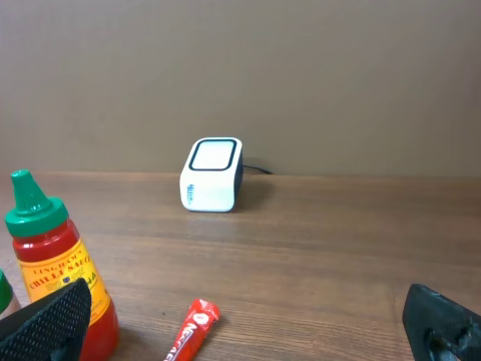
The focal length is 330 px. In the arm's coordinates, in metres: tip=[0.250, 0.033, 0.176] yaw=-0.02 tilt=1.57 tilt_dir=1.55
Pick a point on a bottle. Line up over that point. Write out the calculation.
Bottle: pixel (55, 261)
Where the gripper would land: below the image
Gap right in the image ≈ -0.149 m
Gap up in the image ≈ 0.122 m
Image right, in the arm's axes = (cos(yaw), sin(yaw)) = (cos(-0.02), sin(-0.02)) = (1.000, -0.020)
Image up, in the arm's axes = (-sin(yaw), cos(yaw)) = (0.020, 1.000)
Move = gap right · image right + gap up · image up = -0.149 · (1.000, -0.020) + 0.122 · (0.020, 1.000) = (-0.147, 0.125) m
Goal = tip + move = (0.250, 0.033) + (-0.147, 0.125) = (0.103, 0.158) m
Length of the move = √((-0.147)² + 0.125²) = 0.193 m
Lined up before moving (within 0.02 m)? 0.193 ≥ 0.02, so no
